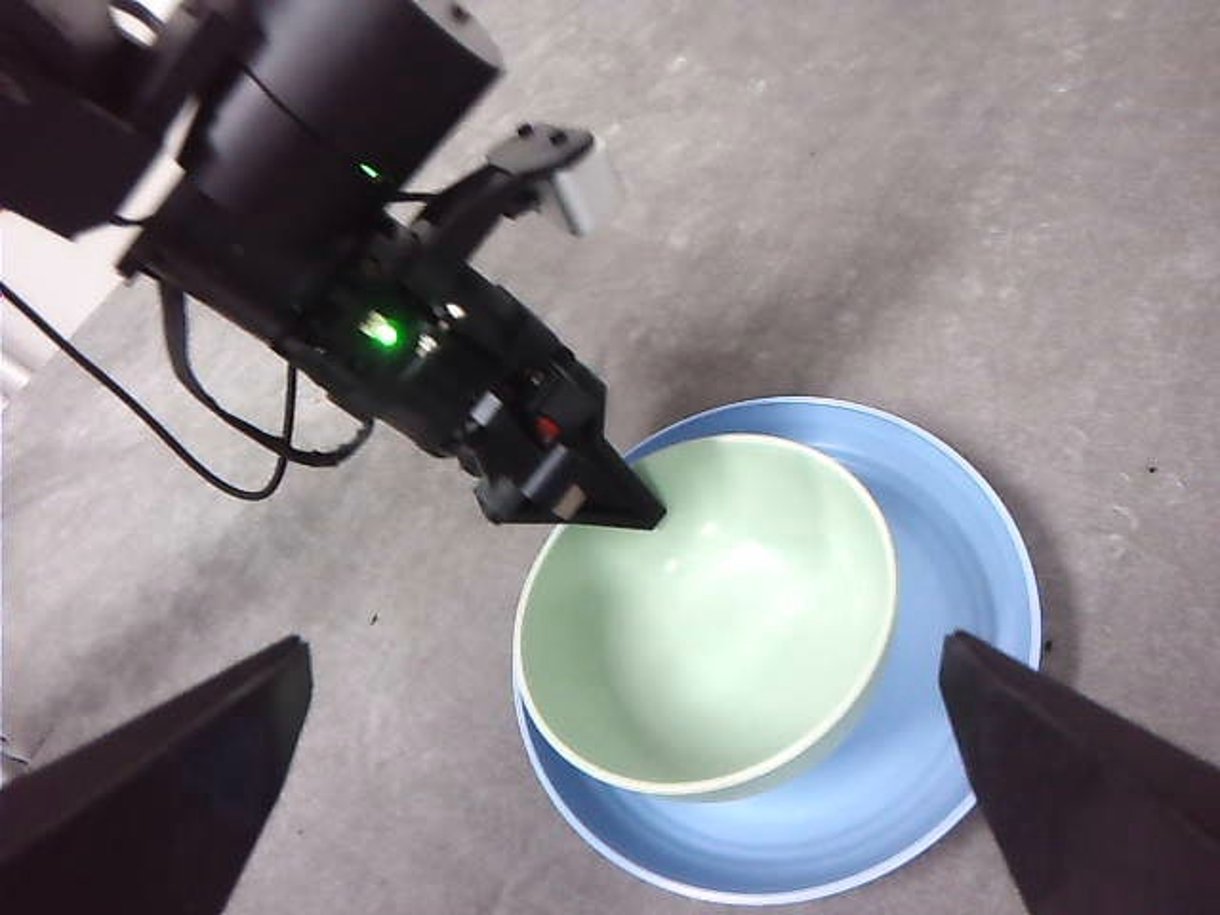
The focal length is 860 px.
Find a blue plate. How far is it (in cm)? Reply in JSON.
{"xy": [824, 833], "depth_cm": 29.1}
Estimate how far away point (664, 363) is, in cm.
44.6
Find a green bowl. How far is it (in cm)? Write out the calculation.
Position in the image: (696, 656)
Opposite edges: (520, 600), (893, 628)
Size in pixels = sqrt((893 - 520)^2 + (628 - 600)^2) = 374 px
Real size ≈ 13.4 cm
Depth = focal length * real size / size in pixels = 860 * 13.4 / 374 = 30.8 cm
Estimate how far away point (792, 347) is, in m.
0.419
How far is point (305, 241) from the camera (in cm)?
24.1
